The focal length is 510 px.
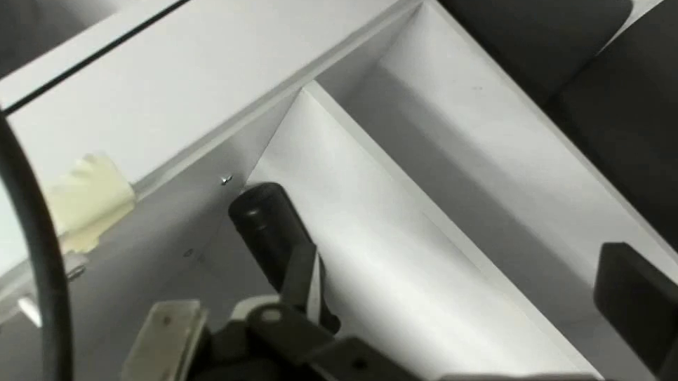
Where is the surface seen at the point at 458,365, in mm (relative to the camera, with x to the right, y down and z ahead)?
(71, 104, 297)

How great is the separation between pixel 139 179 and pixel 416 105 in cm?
21.2

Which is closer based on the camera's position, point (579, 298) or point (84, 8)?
point (84, 8)

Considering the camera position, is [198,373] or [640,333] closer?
[198,373]

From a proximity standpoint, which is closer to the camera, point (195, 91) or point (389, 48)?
point (195, 91)

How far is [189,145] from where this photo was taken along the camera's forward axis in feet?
0.66

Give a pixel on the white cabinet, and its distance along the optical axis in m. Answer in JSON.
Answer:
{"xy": [403, 257], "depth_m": 0.275}

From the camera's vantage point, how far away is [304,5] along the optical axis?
250 millimetres

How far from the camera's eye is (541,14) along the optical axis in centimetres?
33.2

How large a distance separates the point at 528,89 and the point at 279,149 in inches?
7.62

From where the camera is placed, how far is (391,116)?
36.9cm

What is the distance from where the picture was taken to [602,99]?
0.34m

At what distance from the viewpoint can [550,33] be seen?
1.114 feet

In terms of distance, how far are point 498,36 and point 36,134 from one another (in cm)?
28.1

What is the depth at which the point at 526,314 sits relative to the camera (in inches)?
9.52

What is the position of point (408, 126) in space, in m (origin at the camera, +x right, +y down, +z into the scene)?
(0.050, -0.045, 0.365)

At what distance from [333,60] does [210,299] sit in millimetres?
269

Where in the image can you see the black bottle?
(267, 226)

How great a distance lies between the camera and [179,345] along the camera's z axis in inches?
4.06
